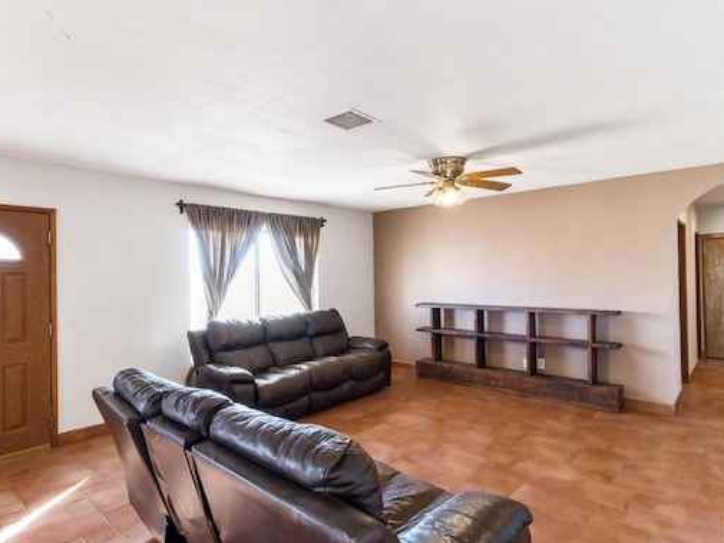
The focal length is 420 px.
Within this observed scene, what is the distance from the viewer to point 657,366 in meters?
4.41

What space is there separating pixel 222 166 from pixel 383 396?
10.2 ft

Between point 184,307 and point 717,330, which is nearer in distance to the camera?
point 184,307

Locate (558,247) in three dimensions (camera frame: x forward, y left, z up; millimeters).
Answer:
(5071, -2310, 283)

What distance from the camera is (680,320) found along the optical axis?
5.00 meters

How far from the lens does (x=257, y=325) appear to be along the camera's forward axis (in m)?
4.72

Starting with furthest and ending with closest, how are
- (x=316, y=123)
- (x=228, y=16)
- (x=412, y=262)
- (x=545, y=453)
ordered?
(x=412, y=262) → (x=545, y=453) → (x=316, y=123) → (x=228, y=16)

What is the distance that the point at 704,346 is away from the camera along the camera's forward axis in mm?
6975

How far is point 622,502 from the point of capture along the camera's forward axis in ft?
8.75

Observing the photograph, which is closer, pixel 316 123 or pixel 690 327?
pixel 316 123

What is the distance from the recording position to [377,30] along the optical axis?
1.73 metres

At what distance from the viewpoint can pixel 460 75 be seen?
2.15 m

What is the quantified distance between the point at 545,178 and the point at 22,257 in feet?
16.3

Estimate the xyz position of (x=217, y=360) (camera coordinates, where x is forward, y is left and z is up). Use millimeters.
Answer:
(4240, 1473, -904)

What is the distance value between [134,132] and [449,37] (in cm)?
218

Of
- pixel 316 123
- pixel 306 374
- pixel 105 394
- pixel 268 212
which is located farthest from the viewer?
pixel 268 212

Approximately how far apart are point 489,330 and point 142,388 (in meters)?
4.52

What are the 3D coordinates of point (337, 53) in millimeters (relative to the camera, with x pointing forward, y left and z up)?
(1903, 111, 966)

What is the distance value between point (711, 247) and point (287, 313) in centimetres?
676

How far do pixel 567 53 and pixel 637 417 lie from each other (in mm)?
3785

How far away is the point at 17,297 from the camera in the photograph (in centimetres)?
343

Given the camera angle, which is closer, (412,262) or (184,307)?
(184,307)

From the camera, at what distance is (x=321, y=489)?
116 centimetres
